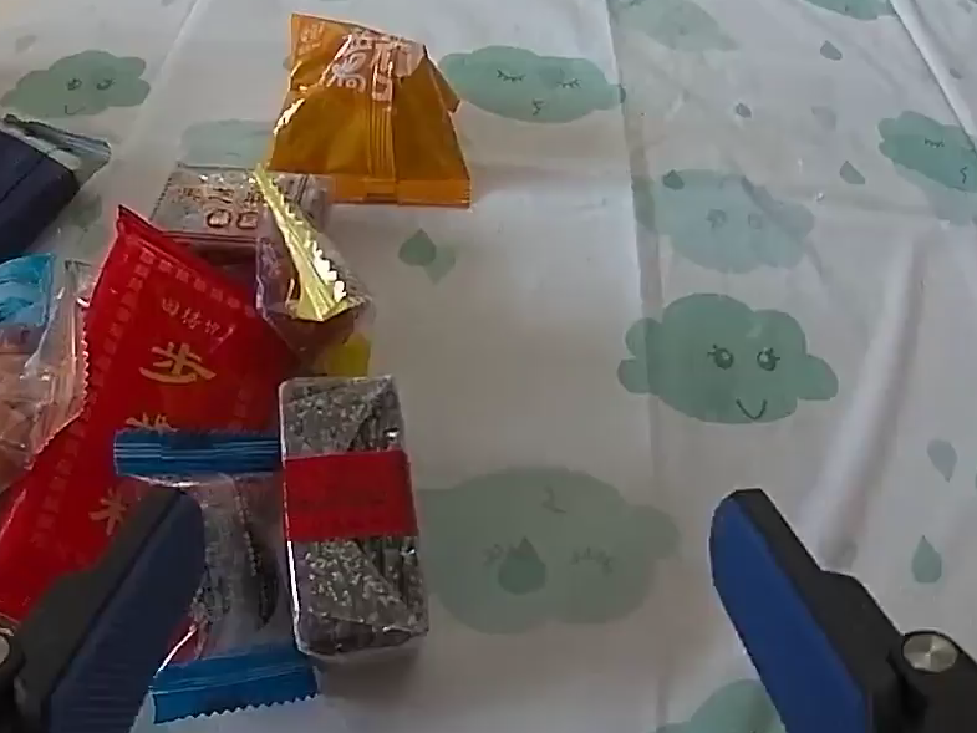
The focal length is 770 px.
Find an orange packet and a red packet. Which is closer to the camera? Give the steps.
Orange packet: at (366, 115), depth ≈ 23.7 cm
Red packet: at (179, 351), depth ≈ 17.7 cm
Compare the depths: 17.7 < 23.7
Closer to the camera: red packet
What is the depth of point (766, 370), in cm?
21.4
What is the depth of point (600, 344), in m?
0.217
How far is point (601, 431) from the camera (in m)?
0.201
